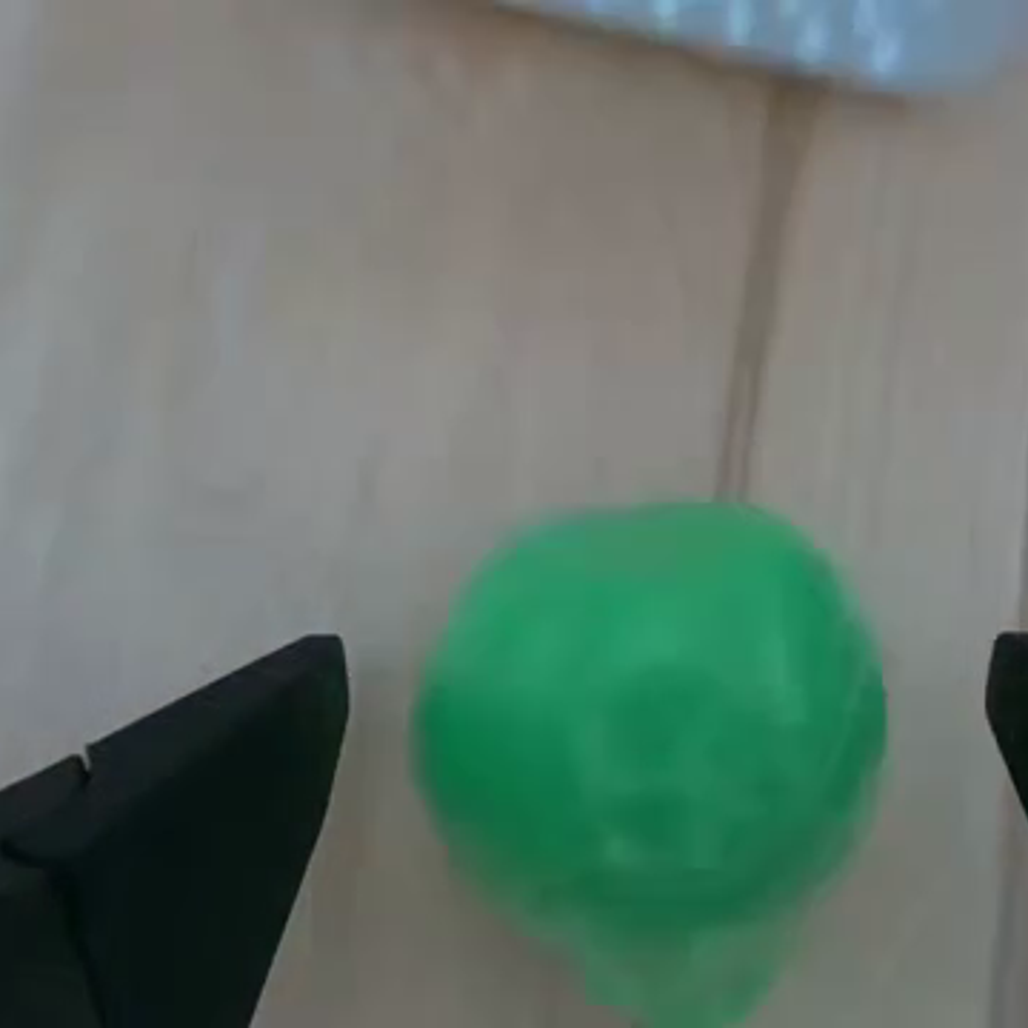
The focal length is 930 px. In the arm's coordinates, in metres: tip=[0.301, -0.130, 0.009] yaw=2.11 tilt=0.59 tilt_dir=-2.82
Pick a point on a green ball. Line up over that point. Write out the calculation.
Green ball: at (655, 735)
Going straight down, the gripper lands at: (678, 685)
Offset right in the picture: about -0.006 m
Offset up in the picture: about -0.006 m
Picture right, in the arm's axes = (cos(yaw), sin(yaw)) = (cos(2.11), sin(2.11)) = (-0.513, 0.858)
Picture up, in the arm's axes = (-sin(yaw), cos(yaw)) = (-0.858, -0.513)
Move = offset right * picture right + offset up * picture up = -0.006 * (-0.513, 0.858) + (-0.006) * (-0.858, -0.513) = (0.008, -0.002) m
Goal = tip + move = (0.301, -0.130) + (0.008, -0.002) = (0.309, -0.132) m
Length of the move = sqrt(0.008^2 + (-0.002)^2) = 0.008 m
Lined up to begin with (within 0.02 m)? 0.008 < 0.02, so yes
